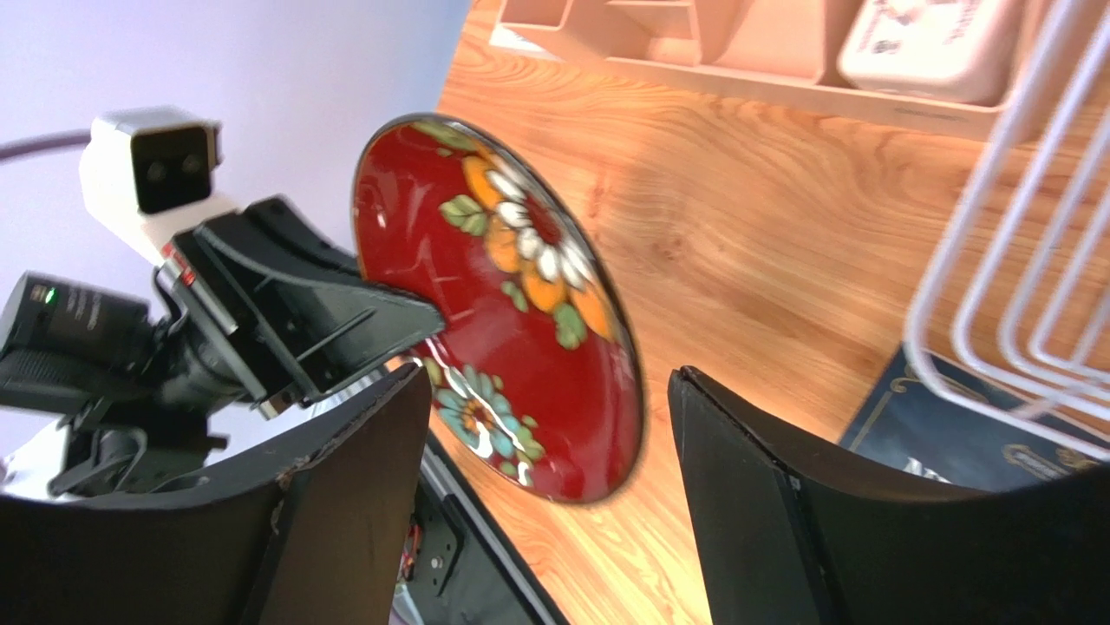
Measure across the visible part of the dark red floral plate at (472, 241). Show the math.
Actual size ≈ 14.5 cm
Edge pixels: (401, 118), (603, 497)
Size in the image = √((603 − 401)² + (497 − 118)²) = 429 px
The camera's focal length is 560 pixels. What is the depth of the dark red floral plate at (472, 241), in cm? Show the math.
Depth = focal length × actual size ÷ size in the image = 560 × 14.5 ÷ 429 = 18.9 cm
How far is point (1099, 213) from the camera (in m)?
0.220
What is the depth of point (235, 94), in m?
0.603
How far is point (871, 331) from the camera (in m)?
0.280
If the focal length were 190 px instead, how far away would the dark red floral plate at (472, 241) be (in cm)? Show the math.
Depth = focal length × actual size ÷ size in the image = 190 × 14.5 ÷ 429 = 6.4 cm
